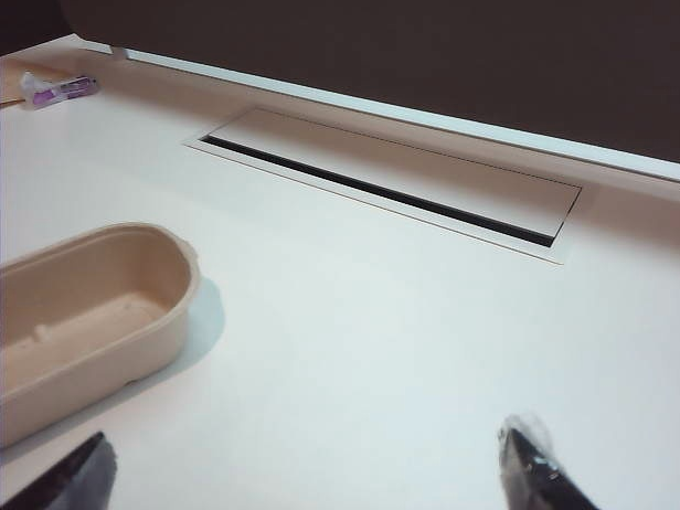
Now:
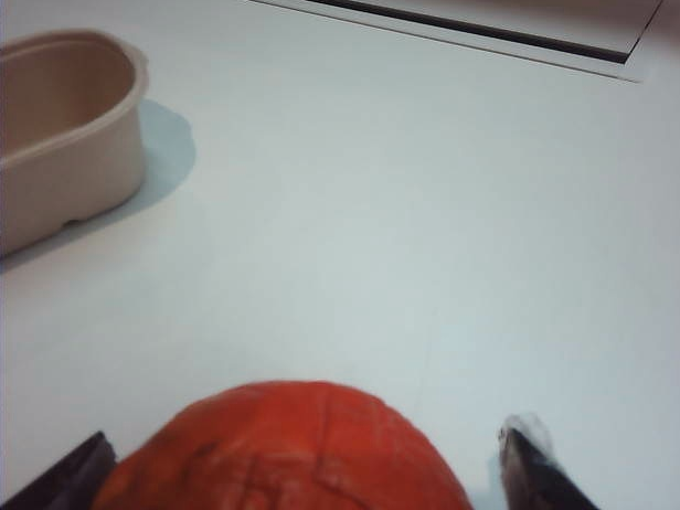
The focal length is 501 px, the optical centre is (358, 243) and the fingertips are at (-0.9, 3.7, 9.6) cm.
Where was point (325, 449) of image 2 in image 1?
out of view
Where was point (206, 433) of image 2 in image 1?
out of view
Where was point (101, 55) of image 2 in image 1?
[157, 245]
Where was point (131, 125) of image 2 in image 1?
[185, 309]
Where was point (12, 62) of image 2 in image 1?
[85, 247]
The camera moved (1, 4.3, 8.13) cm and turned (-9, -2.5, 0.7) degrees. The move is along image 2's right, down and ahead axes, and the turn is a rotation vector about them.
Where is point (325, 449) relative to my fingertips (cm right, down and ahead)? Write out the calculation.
In image 1: out of view, so can't triangulate
Depth by eye ≈ 8.4 cm
Right of the camera = (x - centre x) * depth / focal length = (325 - 358) * 8.4 / 501 = -0.6 cm
Down from the camera = (y - centre y) * depth / focal length = (449 - 243) * 8.4 / 501 = 3.5 cm
Offset = (right, down, depth) - fingertips = (-0.6, 3.5, 8.4) - (-0.9, 3.7, 9.6) = (0.3, -0.2, -1.2) cm
Between the fingers? yes
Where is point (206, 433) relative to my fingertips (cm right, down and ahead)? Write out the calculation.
In image 1: out of view, so can't triangulate
Depth by eye ≈ 9.1 cm
Right of the camera = (x - centre x) * depth / focal length = (206 - 358) * 9.1 / 501 = -2.8 cm
Down from the camera = (y - centre y) * depth / focal length = (433 - 243) * 9.1 / 501 = 3.5 cm
Offset = (right, down, depth) - fingertips = (-2.8, 3.5, 9.1) - (-0.9, 3.7, 9.6) = (-1.9, -0.2, -0.5) cm
Between the fingers? yes
